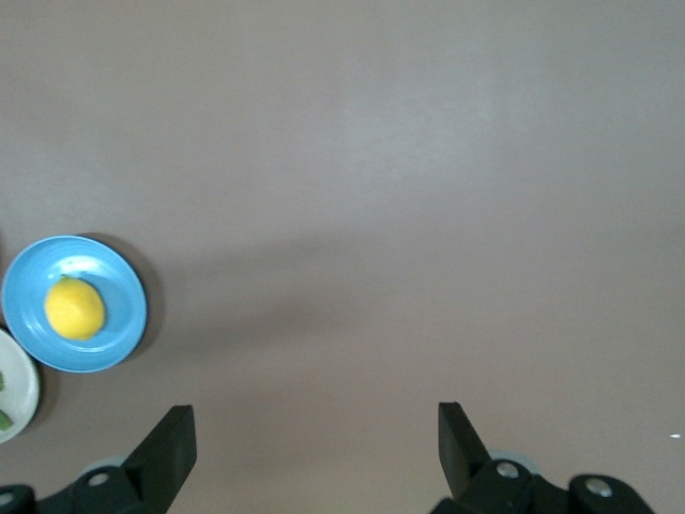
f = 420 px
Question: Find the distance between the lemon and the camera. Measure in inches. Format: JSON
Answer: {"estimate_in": 21.1}

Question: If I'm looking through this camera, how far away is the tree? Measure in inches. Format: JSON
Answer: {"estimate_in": null}

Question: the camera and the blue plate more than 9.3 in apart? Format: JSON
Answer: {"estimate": true}

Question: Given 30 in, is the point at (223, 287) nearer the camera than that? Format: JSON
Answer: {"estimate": true}

